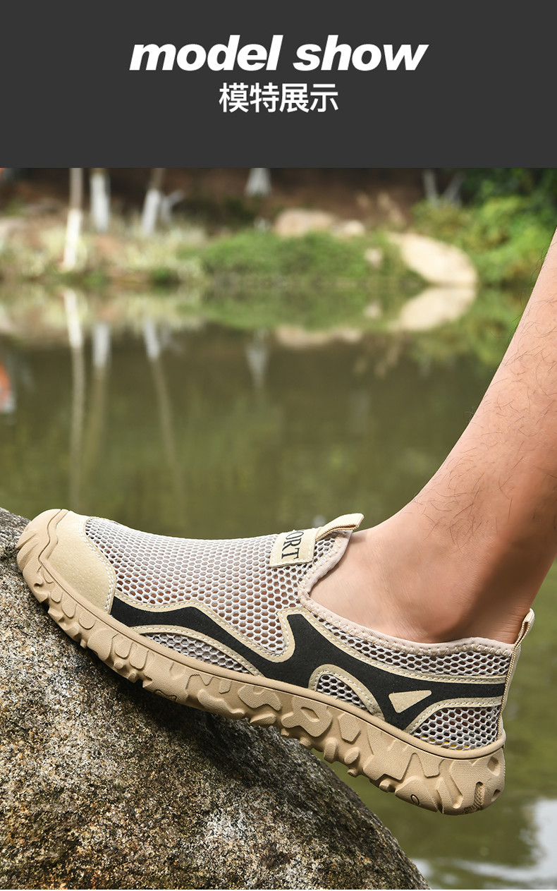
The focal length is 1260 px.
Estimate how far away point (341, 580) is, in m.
0.676
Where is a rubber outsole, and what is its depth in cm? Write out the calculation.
Location: (267, 698)
Opposite edges: (21, 570), (488, 802)
Size in pixels = sqrt((488 - 21)^2 + (802 - 570)^2) = 521 px
Actual size: about 27.3 cm
Distance = focal length * actual size / size in pixels = 1260 * 27.3 / 521 = 66.0 cm
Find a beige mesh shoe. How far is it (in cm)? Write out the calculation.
Location: (278, 649)
Opposite edges: (21, 538), (503, 745)
Size in pixels = sqrt((503 - 21)^2 + (745 - 538)^2) = 525 px
Actual size: about 27.7 cm
Distance = focal length * actual size / size in pixels = 1260 * 27.7 / 525 = 66.5 cm
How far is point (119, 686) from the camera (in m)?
0.684
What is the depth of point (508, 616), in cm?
65.5
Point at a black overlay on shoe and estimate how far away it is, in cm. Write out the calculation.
Location: (320, 656)
Opposite edges: (114, 605), (499, 698)
Size in pixels = sqrt((499 - 114)^2 + (698 - 605)^2) = 396 px
Actual size: about 20.9 cm
Distance = focal length * actual size / size in pixels = 1260 * 20.9 / 396 = 66.5 cm
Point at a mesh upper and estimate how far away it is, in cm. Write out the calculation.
Location: (260, 610)
Opposite edges: (85, 528), (499, 714)
Size in pixels = sqrt((499 - 85)^2 + (714 - 528)^2) = 454 px
Actual size: about 24.6 cm
Distance = focal length * actual size / size in pixels = 1260 * 24.6 / 454 = 68.3 cm
